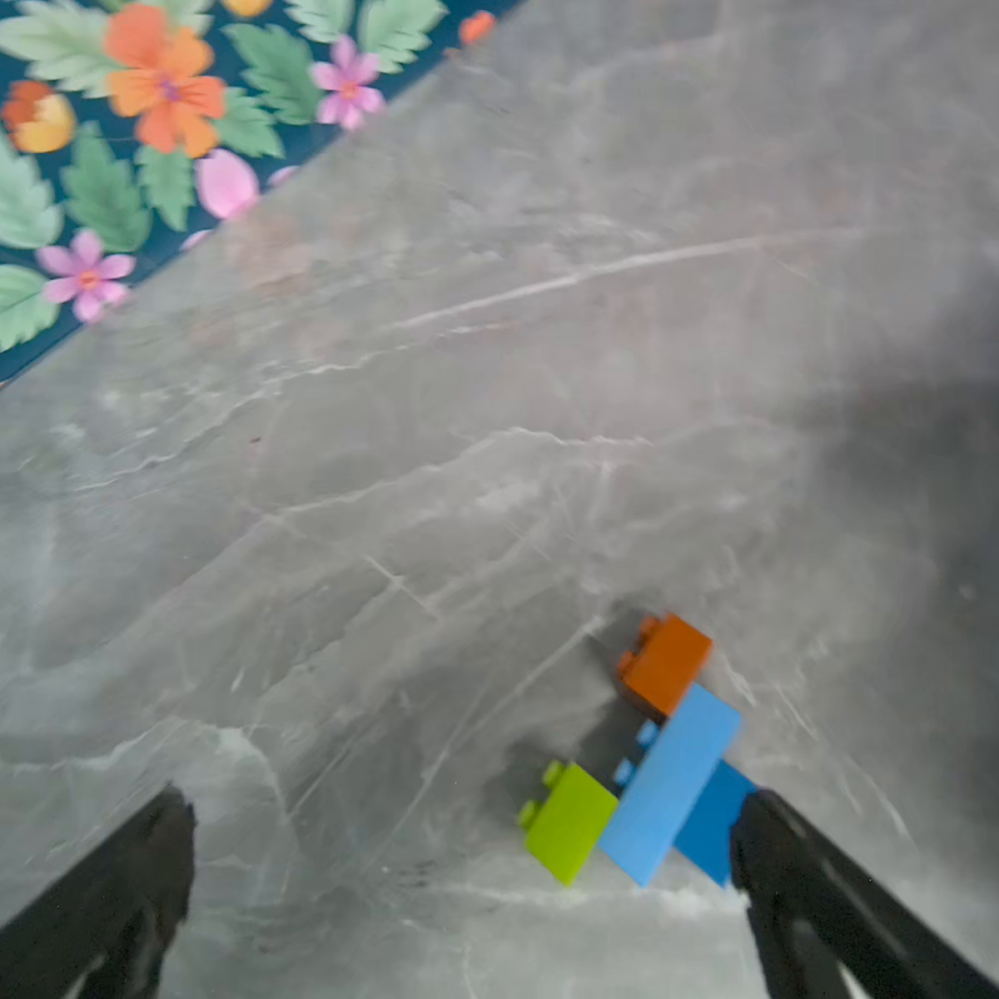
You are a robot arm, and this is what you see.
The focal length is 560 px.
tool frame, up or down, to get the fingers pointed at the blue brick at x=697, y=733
down
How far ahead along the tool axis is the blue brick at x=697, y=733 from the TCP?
~3.1 inches
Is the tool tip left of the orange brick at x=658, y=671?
yes
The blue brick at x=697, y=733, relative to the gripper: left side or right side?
right
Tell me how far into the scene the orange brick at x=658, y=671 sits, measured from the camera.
~8.1 inches
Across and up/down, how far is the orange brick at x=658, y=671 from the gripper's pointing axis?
right 2.7 inches; down 2.3 inches
